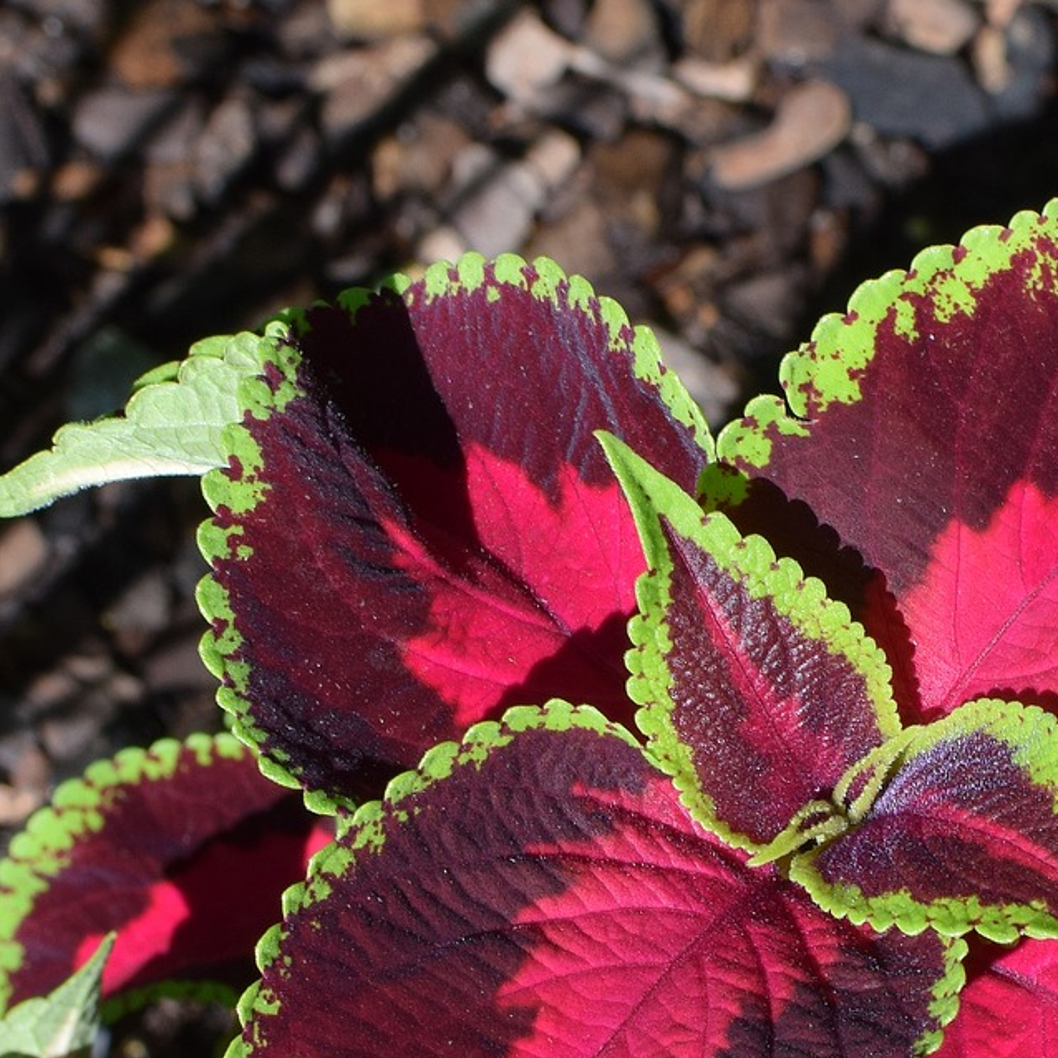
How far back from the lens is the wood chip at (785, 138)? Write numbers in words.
Five hundred twenty-nine millimetres.
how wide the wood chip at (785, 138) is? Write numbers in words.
Ten millimetres.
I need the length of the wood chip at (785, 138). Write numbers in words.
Twenty-nine millimetres.
